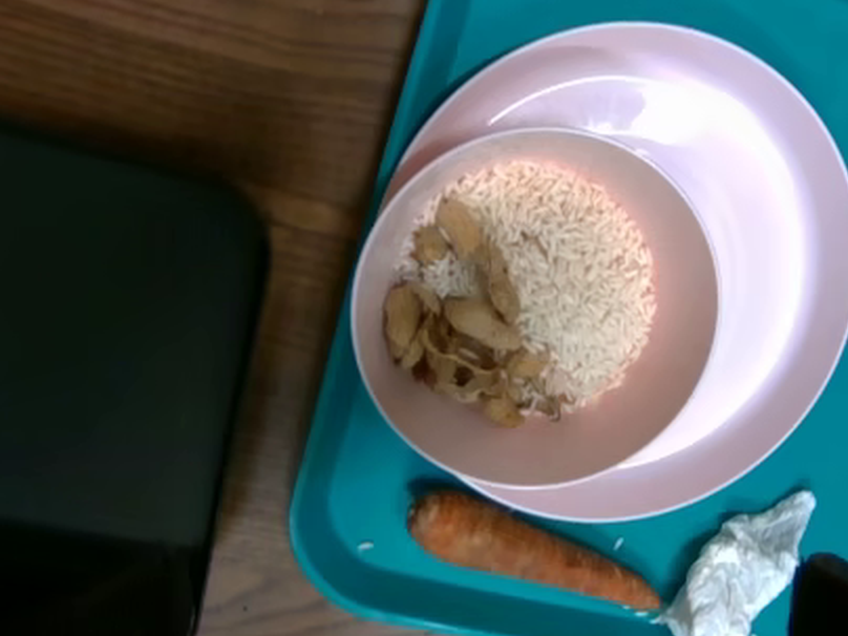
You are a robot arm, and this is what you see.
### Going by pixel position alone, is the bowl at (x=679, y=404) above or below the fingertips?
The bowl at (x=679, y=404) appears above the fingertips in the image.

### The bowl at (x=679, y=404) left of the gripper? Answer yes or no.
No.

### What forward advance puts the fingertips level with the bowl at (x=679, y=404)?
The bowl at (x=679, y=404): 5.1 inches.

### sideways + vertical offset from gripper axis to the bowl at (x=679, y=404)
It's 2.5 inches to the right and 2.0 inches down in the gripper's frame.

